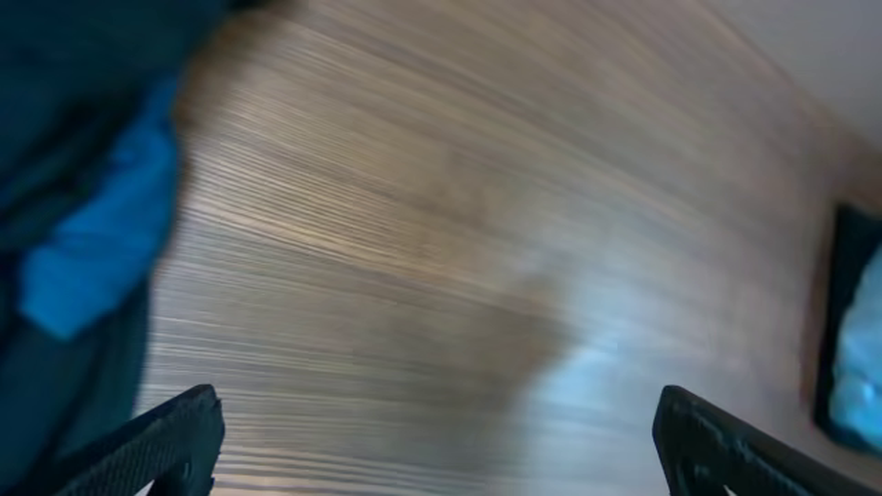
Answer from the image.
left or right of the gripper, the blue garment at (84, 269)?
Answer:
Looks like left.
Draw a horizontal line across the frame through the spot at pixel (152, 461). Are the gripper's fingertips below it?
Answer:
No.
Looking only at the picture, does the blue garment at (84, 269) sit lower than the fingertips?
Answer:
No.
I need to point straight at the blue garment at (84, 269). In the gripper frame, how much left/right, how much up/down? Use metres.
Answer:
Go 0.161 metres left and 0.024 metres down.
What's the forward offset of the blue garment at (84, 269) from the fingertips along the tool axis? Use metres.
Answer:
It's 0.105 metres.
